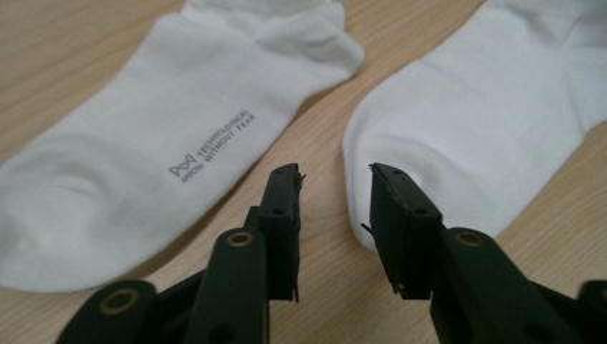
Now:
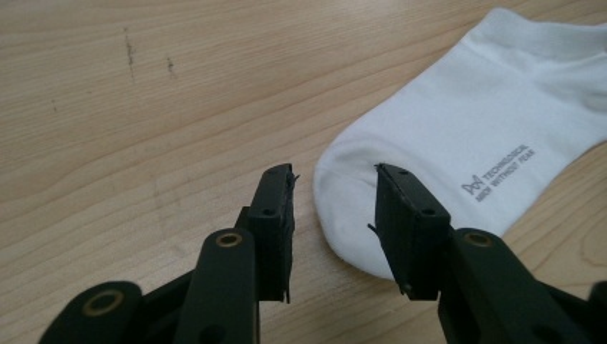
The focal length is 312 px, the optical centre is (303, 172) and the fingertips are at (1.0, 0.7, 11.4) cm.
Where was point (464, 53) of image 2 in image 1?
[175, 24]
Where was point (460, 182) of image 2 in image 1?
[168, 166]
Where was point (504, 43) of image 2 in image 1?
[225, 6]
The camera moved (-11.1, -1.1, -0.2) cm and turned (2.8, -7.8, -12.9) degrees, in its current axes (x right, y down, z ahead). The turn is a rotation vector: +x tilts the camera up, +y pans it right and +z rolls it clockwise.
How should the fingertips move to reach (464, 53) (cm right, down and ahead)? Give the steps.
In image 1: (175, 24)
Lens distortion: small
With the camera's turn undone = (175, 24) rotated by (-2.8, 7.8, 12.9) degrees = (256, 29)
Shift in x = 256 - 464 = -208 px
Pixels from centre = 256 - 303 = -47 px
Depth = (focal length * move right - pixels from centre * move ahead) / shift = (312 * (-11.1) - (-47) * (-0.2)) / (-208) = (-3463.2 - 9.4) / (-208) = -3472.6 / (-208) = 16.7 cm
Right of the camera = (x - centre x) * depth / focal length = (464 - 303) * 16.7 / 312 = 8.6 cm
Down from the camera = (y - centre y) * depth / focal length = (53 - 172) * 16.7 / 312 = -6.4 cm
From the fingertips = (right, down, depth) - fingertips = (8.6, -6.4, 16.7) - (1.0, 0.7, 11.4) = (7.6, -7.1, 5.3) cm
Would closing now pinch that exact spot? no
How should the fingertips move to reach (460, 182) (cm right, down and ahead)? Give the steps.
In image 1: (168, 166)
Lens distortion: small
With the camera's turn undone = (168, 166) rotated by (-2.8, 7.8, 12.9) degrees = (219, 157)
Shift in x = 219 - 460 = -241 px
Pixels from centre = 219 - 303 = -84 px
Depth = (focal length * move right - pixels from centre * move ahead) / shift = (312 * (-11.1) - (-84) * (-0.2)) / (-241) = (-3463.2 - 16.8) / (-241) = -3480 / (-241) = 14.4 cm
Right of the camera = (x - centre x) * depth / focal length = (460 - 303) * 14.4 / 312 = 7.2 cm
Down from the camera = (y - centre y) * depth / focal length = (182 - 172) * 14.4 / 312 = 0.5 cm
From the fingertips = (right, down, depth) - fingertips = (7.2, 0.5, 14.4) - (1.0, 0.7, 11.4) = (6.2, -0.2, 3.0) cm
Would closing now pinch that exact spot? no
